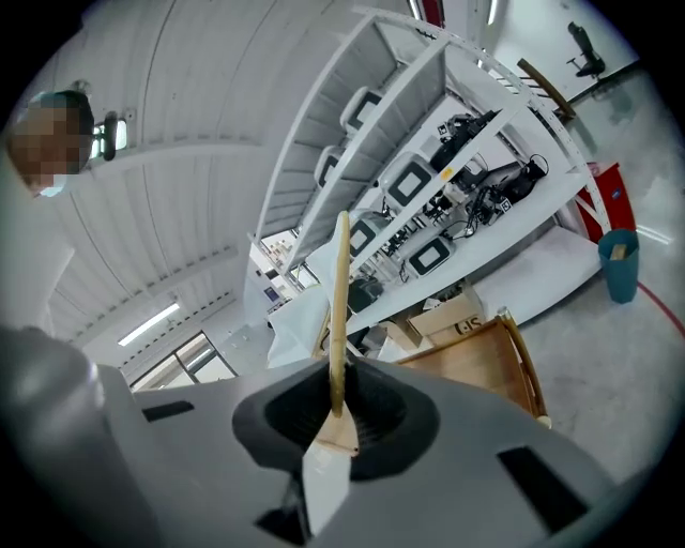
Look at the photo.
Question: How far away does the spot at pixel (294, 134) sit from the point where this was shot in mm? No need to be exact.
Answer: About 780 mm.

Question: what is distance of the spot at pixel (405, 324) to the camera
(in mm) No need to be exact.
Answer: About 1149 mm.

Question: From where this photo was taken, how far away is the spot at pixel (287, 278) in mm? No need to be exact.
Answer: About 1445 mm.

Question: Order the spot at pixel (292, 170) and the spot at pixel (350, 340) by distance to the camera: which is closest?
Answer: The spot at pixel (292, 170).

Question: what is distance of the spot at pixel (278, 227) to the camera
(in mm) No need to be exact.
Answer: About 1592 mm.

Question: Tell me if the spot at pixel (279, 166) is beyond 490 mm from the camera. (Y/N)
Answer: Y.

